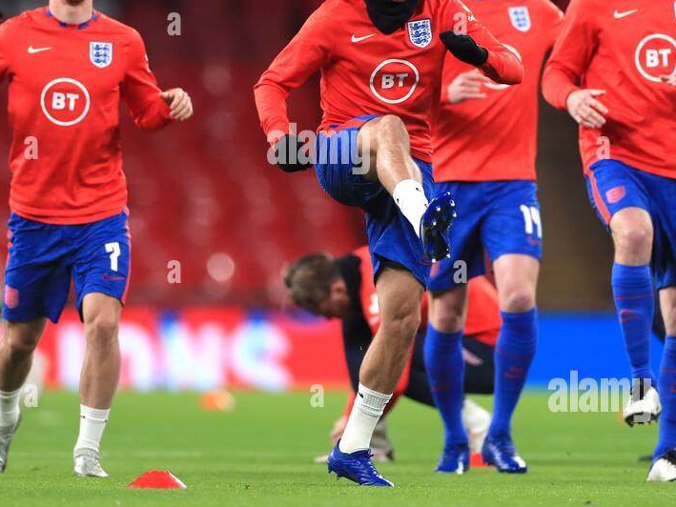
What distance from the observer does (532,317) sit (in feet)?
56.7

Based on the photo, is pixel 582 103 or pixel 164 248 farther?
pixel 164 248

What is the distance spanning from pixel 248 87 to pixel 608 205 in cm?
2738

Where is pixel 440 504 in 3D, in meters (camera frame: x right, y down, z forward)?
(0.37, 0.90, 13.13)

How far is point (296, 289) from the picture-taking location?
18864 millimetres

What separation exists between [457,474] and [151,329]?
17.3 meters

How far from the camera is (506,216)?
1741 centimetres

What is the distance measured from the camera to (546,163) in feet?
143

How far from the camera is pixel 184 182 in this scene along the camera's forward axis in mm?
40921

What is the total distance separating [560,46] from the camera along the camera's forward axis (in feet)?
54.5

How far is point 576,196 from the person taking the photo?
43.1 meters

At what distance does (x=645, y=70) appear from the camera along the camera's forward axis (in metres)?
16.2

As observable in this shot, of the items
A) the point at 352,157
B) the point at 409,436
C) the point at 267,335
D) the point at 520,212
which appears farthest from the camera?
the point at 267,335

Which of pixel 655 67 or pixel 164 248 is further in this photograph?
pixel 164 248

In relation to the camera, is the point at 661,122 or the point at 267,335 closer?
the point at 661,122

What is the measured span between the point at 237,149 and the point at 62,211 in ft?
86.6

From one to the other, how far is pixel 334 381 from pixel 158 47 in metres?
10.5

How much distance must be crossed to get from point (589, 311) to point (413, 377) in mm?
20007

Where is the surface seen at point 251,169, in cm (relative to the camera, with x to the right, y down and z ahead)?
(-99, -96, 4167)

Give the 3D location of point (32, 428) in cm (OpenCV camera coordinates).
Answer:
(-197, 113, 2354)

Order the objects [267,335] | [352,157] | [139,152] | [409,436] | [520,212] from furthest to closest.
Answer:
[139,152], [267,335], [409,436], [520,212], [352,157]

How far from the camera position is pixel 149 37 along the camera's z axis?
144ft

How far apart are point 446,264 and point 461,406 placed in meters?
0.68
